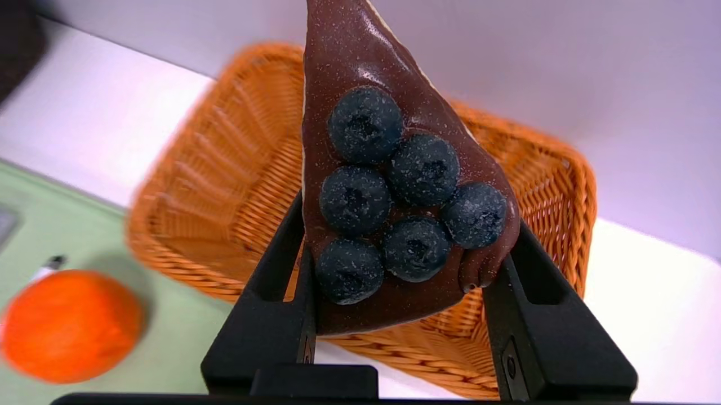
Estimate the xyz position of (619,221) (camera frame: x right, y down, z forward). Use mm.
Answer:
(252, 14, 358)

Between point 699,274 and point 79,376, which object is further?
point 699,274

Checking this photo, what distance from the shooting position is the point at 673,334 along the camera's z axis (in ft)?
1.053

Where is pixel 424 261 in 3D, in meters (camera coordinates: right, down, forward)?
(0.016, 0.014, 0.095)

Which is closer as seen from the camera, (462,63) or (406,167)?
(406,167)

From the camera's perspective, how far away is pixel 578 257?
9.72 inches

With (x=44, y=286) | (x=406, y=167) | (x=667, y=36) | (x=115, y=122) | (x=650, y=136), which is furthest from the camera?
(x=115, y=122)

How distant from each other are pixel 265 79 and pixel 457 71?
0.516 feet

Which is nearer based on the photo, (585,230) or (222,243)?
(585,230)

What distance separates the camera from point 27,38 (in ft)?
1.176

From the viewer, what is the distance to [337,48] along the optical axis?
0.099m

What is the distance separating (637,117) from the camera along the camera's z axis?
0.827ft

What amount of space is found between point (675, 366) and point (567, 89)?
25.8cm

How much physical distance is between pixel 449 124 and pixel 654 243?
0.371m

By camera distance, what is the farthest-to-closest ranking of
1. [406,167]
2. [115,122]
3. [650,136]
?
[115,122] → [650,136] → [406,167]

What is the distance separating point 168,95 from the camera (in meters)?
0.382

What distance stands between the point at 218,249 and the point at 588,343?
0.819ft

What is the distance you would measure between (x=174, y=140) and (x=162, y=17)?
158mm

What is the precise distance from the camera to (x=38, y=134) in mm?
353

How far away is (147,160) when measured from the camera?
351mm

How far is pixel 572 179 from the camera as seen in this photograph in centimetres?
27.6

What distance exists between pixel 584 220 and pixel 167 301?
0.325 metres

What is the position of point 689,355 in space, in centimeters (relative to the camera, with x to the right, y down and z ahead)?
(28.2, 12.8, 31.5)
